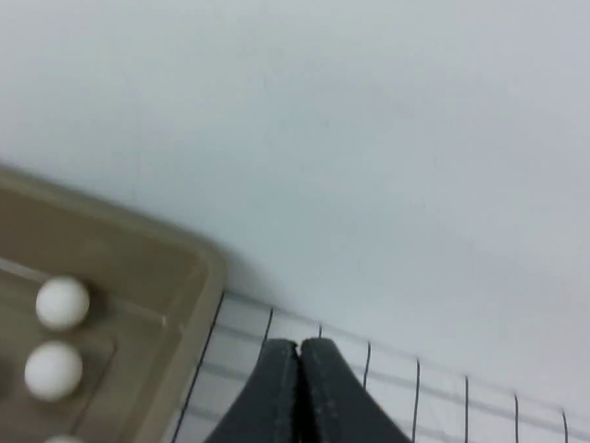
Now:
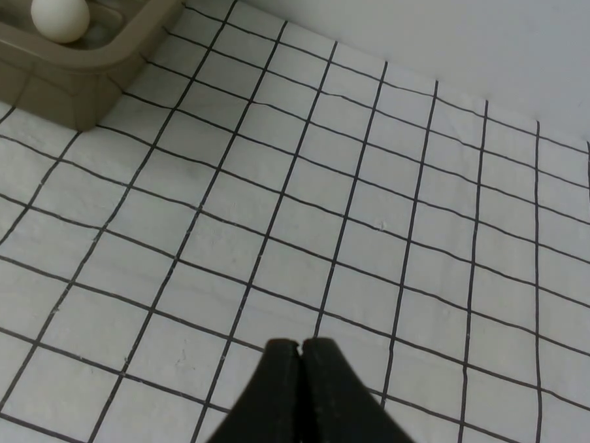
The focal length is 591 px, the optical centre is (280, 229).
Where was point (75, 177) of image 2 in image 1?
out of view
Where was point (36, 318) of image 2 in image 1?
out of view
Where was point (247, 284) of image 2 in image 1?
out of view
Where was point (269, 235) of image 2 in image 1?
out of view
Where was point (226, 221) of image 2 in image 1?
out of view
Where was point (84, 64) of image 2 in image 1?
out of view
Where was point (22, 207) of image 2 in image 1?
out of view
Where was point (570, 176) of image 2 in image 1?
out of view
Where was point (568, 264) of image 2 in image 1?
out of view
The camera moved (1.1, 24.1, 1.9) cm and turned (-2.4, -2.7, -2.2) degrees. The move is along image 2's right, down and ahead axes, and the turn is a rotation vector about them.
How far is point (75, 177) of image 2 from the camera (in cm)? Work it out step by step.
Match in image 1: out of view, so can't triangulate
Depth ≈ 38.9 cm
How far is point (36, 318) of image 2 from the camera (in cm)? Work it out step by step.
Match in image 1: out of view, so can't triangulate
Depth ≈ 33.0 cm
